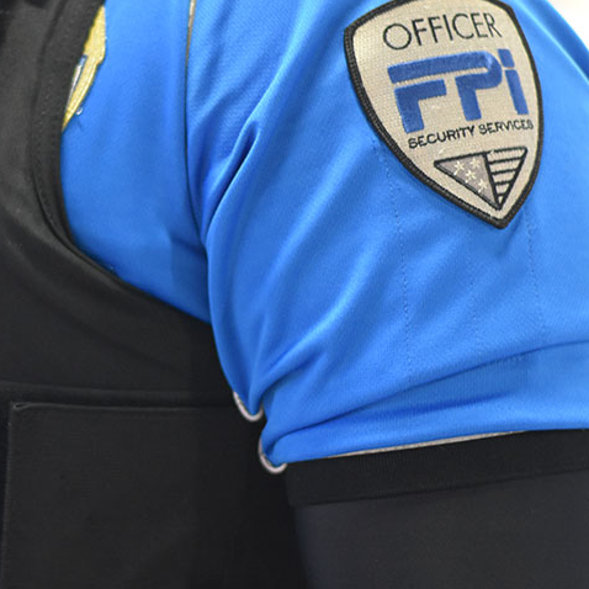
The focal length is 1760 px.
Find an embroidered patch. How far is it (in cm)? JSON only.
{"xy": [454, 96], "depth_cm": 67.8}
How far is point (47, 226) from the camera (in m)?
0.704
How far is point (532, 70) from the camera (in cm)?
69.2
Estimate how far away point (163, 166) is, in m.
0.695
